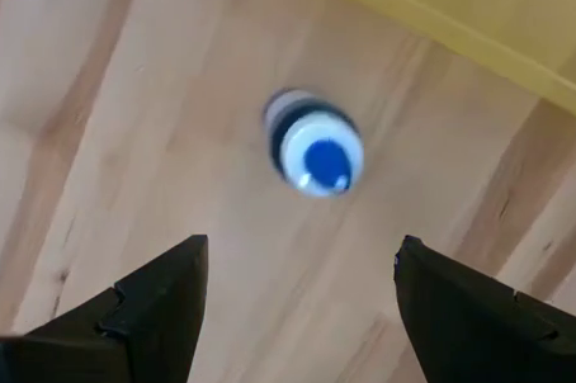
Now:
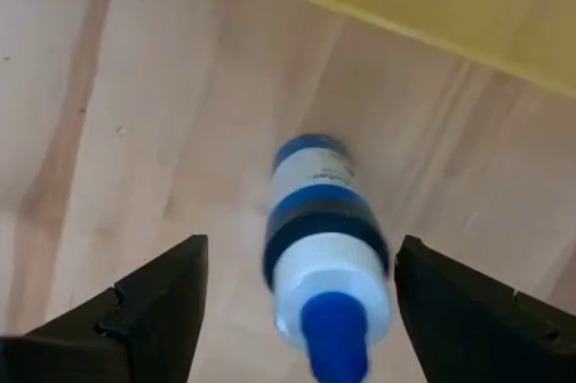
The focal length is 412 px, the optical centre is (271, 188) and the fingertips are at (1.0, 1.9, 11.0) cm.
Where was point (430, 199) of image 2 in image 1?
[382, 143]
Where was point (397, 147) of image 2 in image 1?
[360, 100]
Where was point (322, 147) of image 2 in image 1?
[306, 100]
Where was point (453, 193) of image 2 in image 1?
[398, 140]
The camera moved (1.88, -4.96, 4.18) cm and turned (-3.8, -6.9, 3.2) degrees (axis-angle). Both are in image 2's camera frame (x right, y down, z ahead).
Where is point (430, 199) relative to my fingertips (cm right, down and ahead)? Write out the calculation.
In image 1: (382, 143)
Lens distortion: small
Corrected for the turn = (382, 143) rotated by (3.8, 6.9, -3.2) degrees = (435, 105)
Disparity in y = 105 - 199 = -94 px
Pixels from centre = 105 - 188 = -83 px
Depth = (focal length * move down - pixels from centre * move ahead) / disparity = (412 * (-4.96) - (-83) * 4.18) / (-94) = (-2043.52 - (-346.94)) / (-94) = -1696.58 / (-94) = 18.0 cm
Right of the camera = (x - centre x) * depth / focal length = (430 - 271) * 18.0 / 412 = 6.9 cm
Down from the camera = (y - centre y) * depth / focal length = (199 - 188) * 18.0 / 412 = 0.5 cm
From the fingertips = (right, down, depth) - fingertips = (6.9, 0.5, 18.0) - (1.0, 1.9, 11.0) = (5.9, -1.4, 7.0) cm
Between the fingers? no
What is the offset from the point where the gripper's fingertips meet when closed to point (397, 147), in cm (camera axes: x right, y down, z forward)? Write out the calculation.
In image 1: (360, 100)
Lens distortion: small
Corrected for the turn = (360, 100) rotated by (3.8, 6.9, -3.2) degrees = (409, 61)
Disparity in y = 61 - 147 = -86 px
Pixels from centre = 61 - 188 = -127 px
Depth = (focal length * move down - pixels from centre * move ahead) / disparity = (412 * (-4.96) - (-127) * 4.18) / (-86) = (-2043.52 - (-530.86)) / (-86) = -1512.66 / (-86) = 17.6 cm
Right of the camera = (x - centre x) * depth / focal length = (397 - 271) * 17.6 / 412 = 5.4 cm
Down from the camera = (y - centre y) * depth / focal length = (147 - 188) * 17.6 / 412 = -1.8 cm
From the fingertips = (right, down, depth) - fingertips = (5.4, -1.8, 17.6) - (1.0, 1.9, 11.0) = (4.4, -3.7, 6.6) cm
Between the fingers? no
